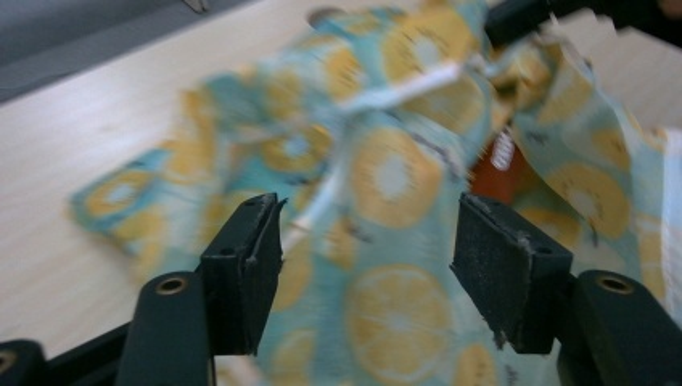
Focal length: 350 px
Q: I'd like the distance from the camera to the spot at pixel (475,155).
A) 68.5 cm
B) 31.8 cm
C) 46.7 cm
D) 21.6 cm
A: D) 21.6 cm
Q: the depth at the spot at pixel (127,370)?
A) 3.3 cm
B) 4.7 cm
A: B) 4.7 cm
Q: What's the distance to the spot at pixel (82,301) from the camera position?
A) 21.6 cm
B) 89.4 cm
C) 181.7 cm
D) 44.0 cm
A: A) 21.6 cm
